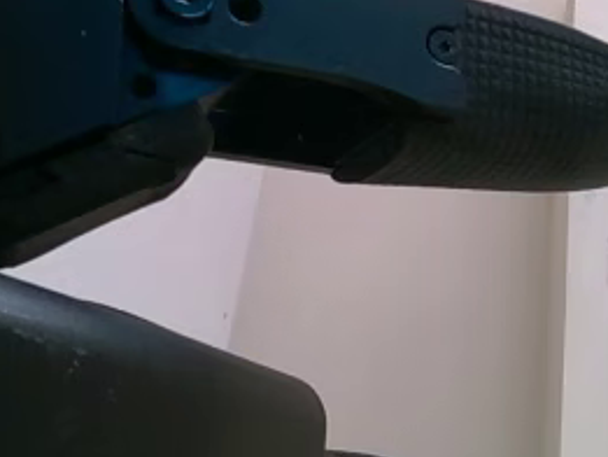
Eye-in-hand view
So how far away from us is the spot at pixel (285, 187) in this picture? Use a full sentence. The spot at pixel (285, 187) is at a depth of 69.3 centimeters.
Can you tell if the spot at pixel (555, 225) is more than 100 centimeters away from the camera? No.
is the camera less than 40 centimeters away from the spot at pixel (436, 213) No.
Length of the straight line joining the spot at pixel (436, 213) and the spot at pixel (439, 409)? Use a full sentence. From the spot at pixel (436, 213) to the spot at pixel (439, 409) it is 13.8 centimeters.
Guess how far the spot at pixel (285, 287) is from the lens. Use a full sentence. Relative to the camera, the spot at pixel (285, 287) sits at a depth of 66.7 centimeters.
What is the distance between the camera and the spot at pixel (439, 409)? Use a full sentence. Seen from the camera, the spot at pixel (439, 409) lies at a depth of 62.5 centimeters.
